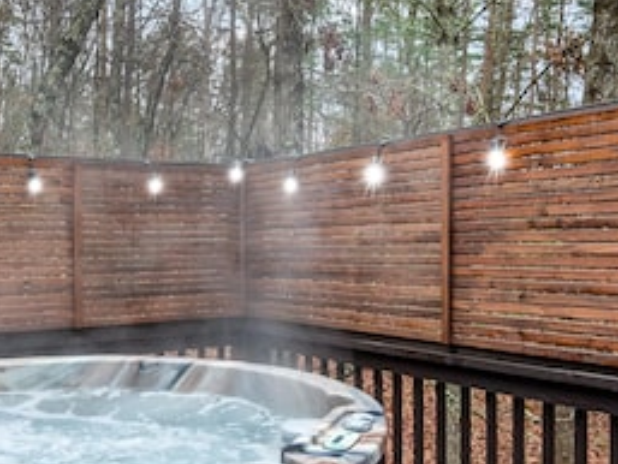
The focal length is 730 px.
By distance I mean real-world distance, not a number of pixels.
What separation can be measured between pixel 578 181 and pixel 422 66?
371 centimetres

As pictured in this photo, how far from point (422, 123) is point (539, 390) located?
3.54 m

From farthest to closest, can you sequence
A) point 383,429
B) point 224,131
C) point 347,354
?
point 224,131 > point 347,354 > point 383,429

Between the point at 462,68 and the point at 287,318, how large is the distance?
2.73 m

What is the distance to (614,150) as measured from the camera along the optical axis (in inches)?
106

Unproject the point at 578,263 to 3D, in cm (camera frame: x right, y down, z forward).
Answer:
(96, 12, 281)

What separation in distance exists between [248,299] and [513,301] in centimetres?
186

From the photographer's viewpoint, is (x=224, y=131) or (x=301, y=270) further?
(x=224, y=131)

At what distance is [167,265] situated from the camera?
14.1ft

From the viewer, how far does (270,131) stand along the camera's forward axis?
6082 mm

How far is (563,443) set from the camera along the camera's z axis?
5.64m

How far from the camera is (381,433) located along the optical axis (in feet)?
7.22

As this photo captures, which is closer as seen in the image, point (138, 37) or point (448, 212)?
point (448, 212)

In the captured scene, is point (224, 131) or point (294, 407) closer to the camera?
point (294, 407)

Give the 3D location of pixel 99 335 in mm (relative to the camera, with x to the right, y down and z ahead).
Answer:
(-1225, 604, 4105)

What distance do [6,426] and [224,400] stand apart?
101 centimetres

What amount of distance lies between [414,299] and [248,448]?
1018 mm

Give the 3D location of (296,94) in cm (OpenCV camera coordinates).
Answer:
(-12, -106, 575)

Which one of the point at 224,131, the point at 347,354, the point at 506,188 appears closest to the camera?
the point at 506,188

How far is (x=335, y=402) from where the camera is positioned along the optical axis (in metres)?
2.68

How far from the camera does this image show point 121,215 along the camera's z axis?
4165 millimetres

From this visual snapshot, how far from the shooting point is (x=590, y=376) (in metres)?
2.75

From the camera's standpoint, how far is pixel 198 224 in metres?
4.39
